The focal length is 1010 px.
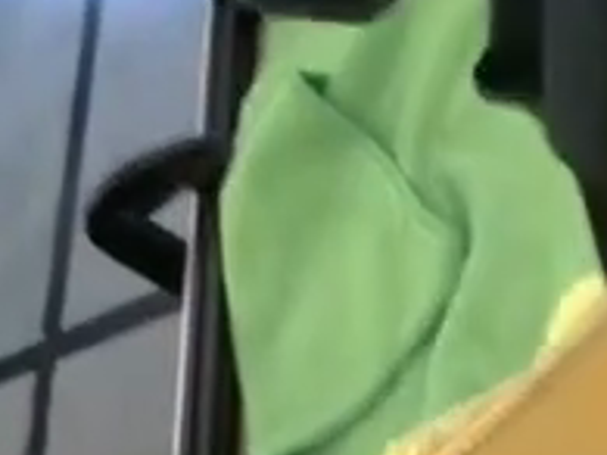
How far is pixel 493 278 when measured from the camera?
0.385 m

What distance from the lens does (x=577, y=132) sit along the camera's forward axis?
13.9cm

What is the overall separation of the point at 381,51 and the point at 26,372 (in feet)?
6.129

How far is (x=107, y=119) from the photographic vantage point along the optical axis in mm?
2400

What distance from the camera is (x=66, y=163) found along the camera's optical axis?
245.2 centimetres

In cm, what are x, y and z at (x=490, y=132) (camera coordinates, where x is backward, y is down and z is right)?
(-43.0, -3.8, 7.8)

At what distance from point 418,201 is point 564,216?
6.9 cm

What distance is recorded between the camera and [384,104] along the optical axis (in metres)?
0.471

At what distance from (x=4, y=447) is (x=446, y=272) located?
1.905 metres

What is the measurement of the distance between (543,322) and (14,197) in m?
2.335

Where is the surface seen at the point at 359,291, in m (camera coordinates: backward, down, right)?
(-0.435, 0.028, 0.024)

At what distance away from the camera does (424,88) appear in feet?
1.521

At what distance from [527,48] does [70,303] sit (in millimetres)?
2089

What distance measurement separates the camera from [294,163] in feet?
1.547

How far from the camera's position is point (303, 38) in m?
0.526

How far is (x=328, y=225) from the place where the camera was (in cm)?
46.2

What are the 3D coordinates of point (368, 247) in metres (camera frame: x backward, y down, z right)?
(-0.441, 0.010, 0.029)
